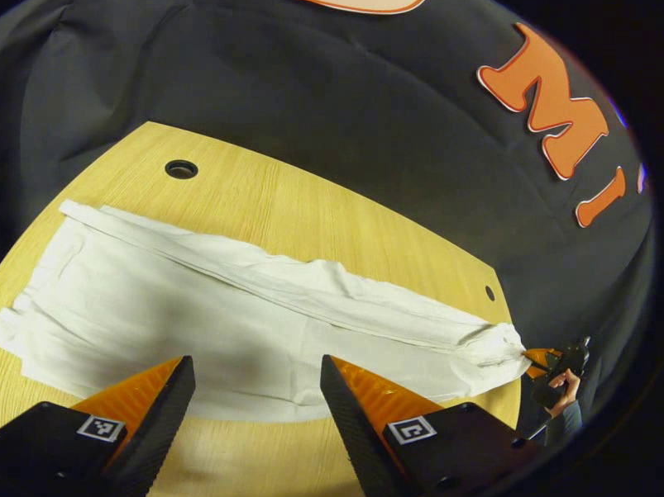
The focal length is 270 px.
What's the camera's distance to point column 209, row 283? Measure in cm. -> 28.1 cm
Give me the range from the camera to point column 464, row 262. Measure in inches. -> 30.6 in
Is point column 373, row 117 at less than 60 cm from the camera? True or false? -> true
